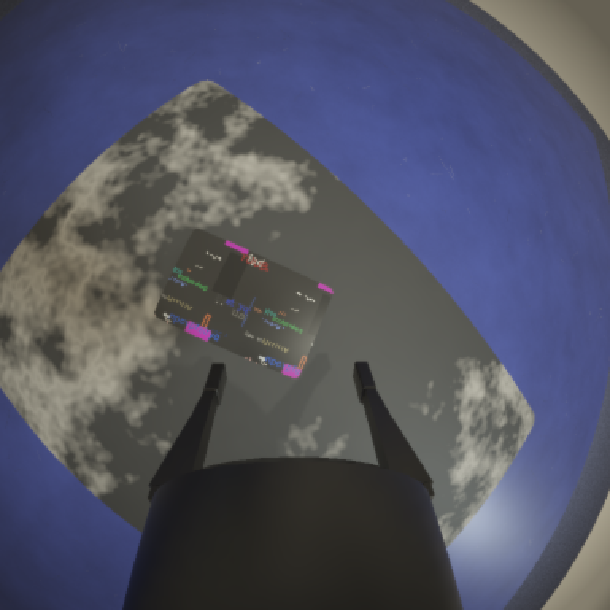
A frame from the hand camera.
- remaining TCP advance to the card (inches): 1.3
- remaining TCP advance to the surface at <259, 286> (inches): 1.5
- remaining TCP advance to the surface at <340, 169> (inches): 3.6
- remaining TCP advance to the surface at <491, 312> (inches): 2.3
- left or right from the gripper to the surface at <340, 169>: right
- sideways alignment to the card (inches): left by 1.0
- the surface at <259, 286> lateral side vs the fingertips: left
